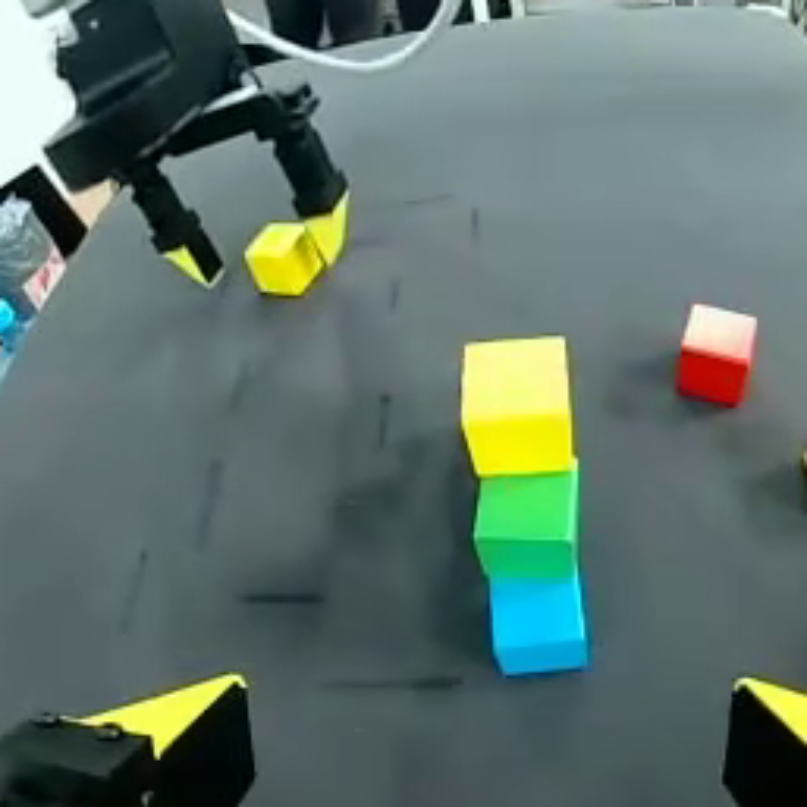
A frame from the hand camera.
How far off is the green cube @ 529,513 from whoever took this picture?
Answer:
0.195 meters
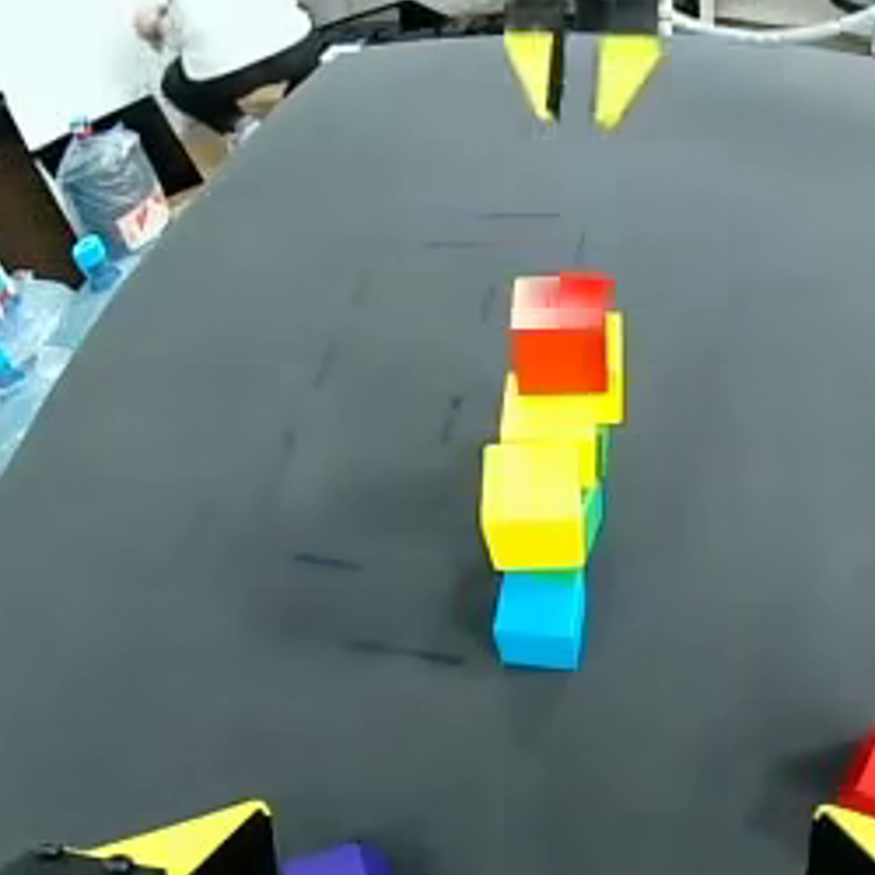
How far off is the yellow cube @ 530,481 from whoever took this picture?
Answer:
0.226 meters
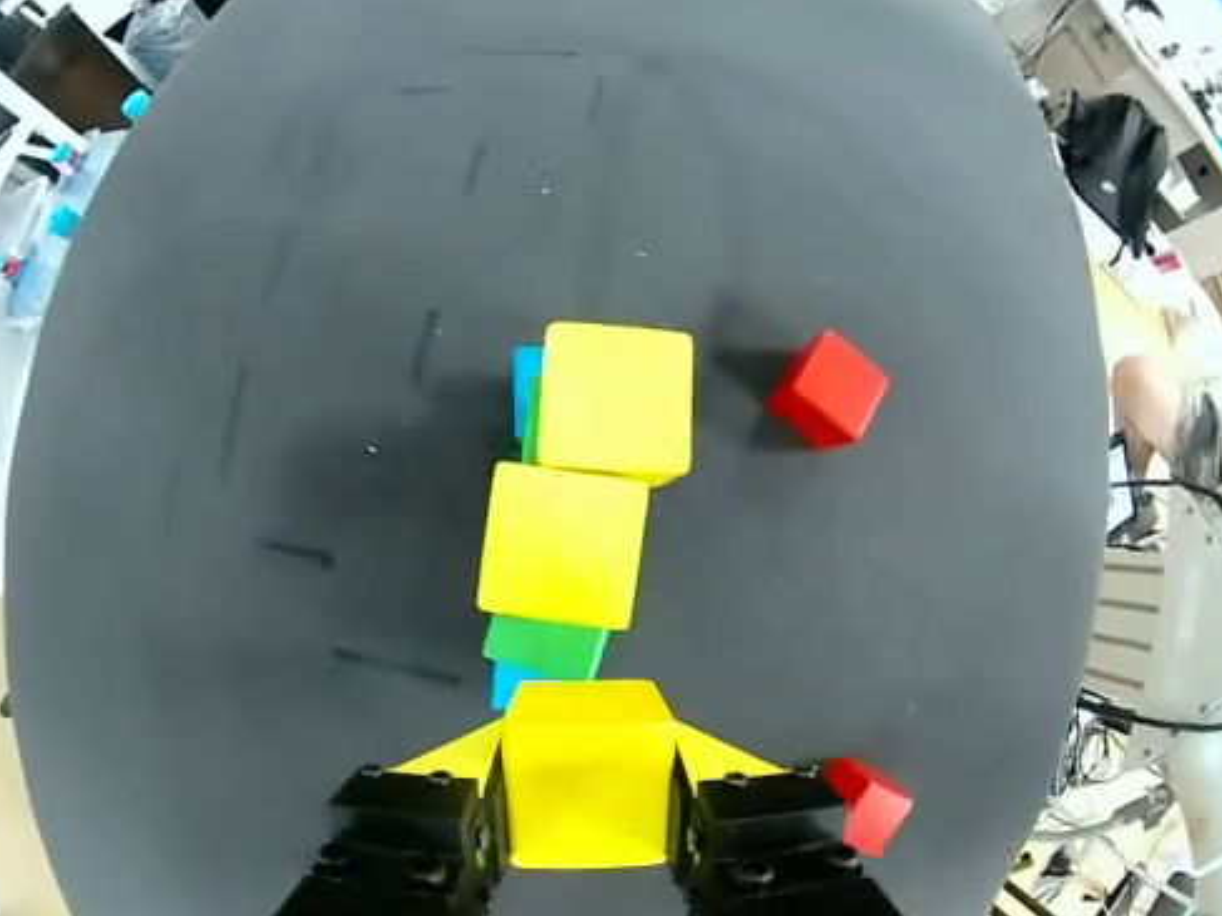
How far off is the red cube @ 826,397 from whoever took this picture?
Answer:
0.165 meters
